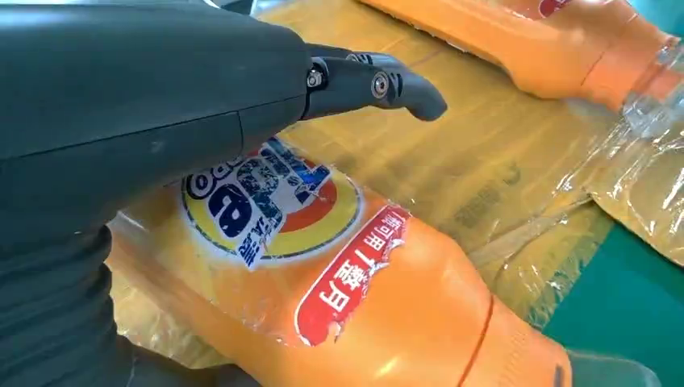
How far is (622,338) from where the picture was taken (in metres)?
0.17
